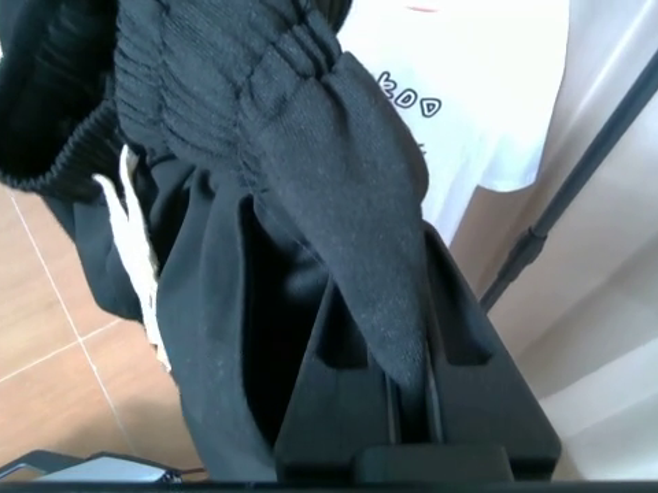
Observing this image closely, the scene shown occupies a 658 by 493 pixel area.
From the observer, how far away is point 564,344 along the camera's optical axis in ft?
2.978

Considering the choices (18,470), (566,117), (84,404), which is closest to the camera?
(566,117)

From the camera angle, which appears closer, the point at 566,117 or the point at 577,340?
the point at 566,117

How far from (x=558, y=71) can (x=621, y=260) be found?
32.4 centimetres

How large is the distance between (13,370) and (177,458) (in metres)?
0.496

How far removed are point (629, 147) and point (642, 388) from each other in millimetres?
500

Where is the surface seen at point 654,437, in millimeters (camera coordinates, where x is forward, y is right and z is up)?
(832, 648, -381)

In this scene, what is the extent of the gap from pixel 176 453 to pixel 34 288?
64.8 centimetres

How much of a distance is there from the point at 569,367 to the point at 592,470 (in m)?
0.322

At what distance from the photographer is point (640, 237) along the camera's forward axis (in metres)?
0.633

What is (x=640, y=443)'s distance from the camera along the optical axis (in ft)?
2.838

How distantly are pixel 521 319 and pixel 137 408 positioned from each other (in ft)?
3.200

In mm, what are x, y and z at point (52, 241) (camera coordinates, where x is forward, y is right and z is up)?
(1401, -849, 15)

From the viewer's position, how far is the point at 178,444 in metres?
1.115

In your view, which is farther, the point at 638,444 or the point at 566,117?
the point at 638,444

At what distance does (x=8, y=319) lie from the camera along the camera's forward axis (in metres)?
1.256

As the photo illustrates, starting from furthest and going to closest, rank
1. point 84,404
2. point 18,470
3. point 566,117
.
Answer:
point 84,404
point 18,470
point 566,117

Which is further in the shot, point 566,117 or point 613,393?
point 613,393

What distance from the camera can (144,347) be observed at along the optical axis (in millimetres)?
1236

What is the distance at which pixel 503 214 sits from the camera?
82.4cm

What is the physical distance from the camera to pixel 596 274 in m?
0.737

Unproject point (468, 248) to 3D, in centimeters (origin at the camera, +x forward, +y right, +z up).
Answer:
(98.3, 31.5, -0.5)

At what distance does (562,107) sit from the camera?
61.8 cm
